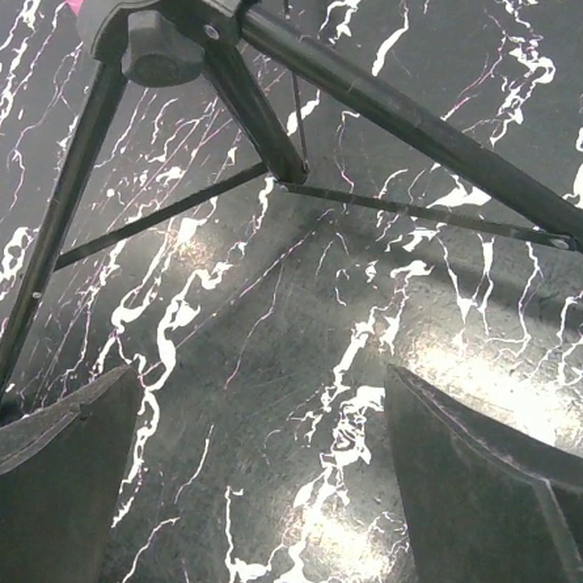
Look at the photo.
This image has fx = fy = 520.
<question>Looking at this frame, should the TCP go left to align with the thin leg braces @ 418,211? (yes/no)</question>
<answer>No</answer>
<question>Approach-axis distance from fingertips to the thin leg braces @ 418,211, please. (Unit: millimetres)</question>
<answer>162 millimetres</answer>
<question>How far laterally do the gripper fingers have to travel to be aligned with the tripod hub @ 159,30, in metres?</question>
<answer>0.032 metres to the left</answer>
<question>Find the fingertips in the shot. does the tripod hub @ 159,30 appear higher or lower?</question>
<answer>Higher</answer>
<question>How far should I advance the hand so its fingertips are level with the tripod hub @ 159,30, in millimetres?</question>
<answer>90 millimetres</answer>
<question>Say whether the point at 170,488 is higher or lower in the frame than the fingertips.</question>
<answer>Lower</answer>
